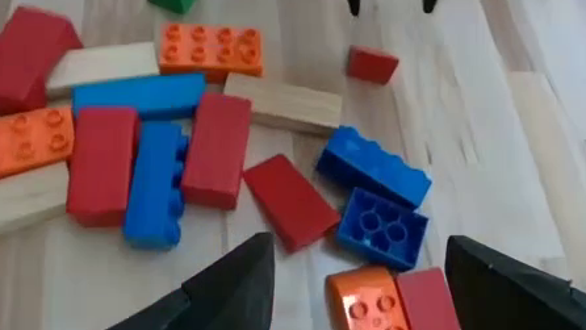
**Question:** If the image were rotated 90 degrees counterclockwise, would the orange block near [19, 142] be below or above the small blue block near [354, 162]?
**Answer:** below

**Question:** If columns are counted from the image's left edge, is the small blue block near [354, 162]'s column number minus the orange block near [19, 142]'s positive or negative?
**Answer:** positive

